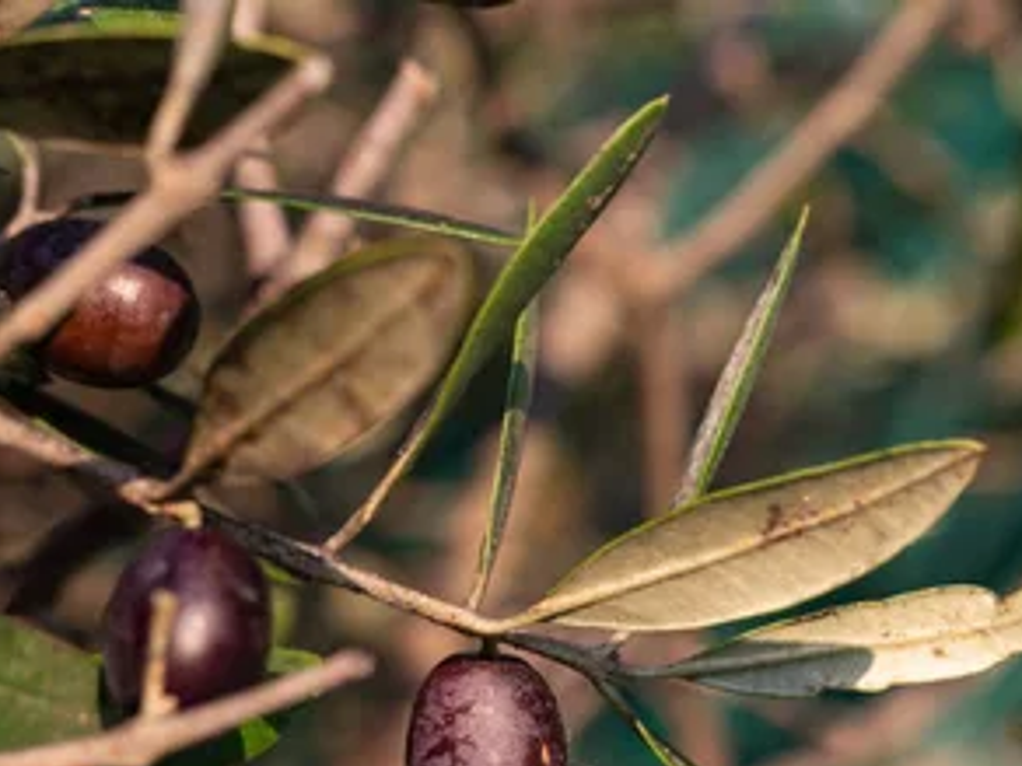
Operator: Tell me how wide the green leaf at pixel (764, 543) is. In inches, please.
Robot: 0.4 in.
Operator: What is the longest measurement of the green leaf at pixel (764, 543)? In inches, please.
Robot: 1.7 in.
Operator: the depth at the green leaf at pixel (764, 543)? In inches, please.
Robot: 12.5 in.
